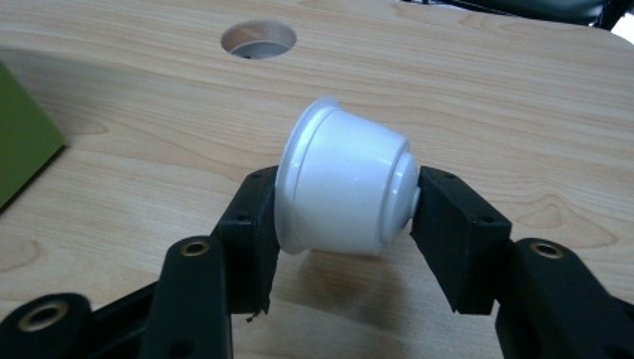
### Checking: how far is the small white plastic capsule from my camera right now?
Estimated at 8.0 cm.

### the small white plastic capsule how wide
About 3.9 cm across.

